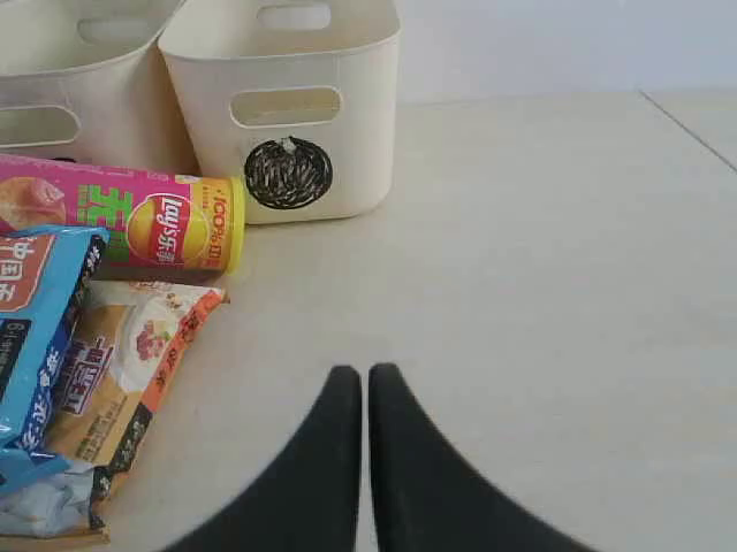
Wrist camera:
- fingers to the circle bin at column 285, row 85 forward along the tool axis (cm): 30.5
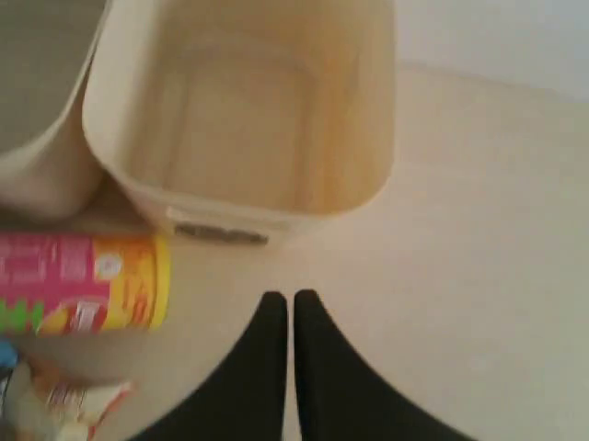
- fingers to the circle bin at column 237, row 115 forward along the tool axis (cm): 30.0
